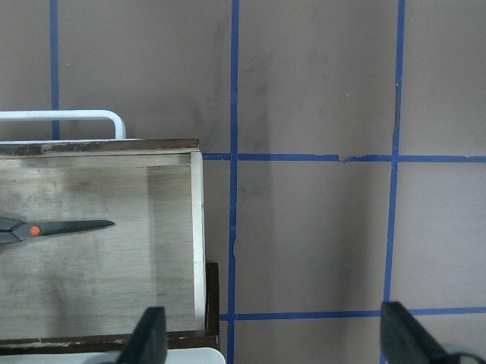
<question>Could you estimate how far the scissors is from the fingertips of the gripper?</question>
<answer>337 millimeters</answer>
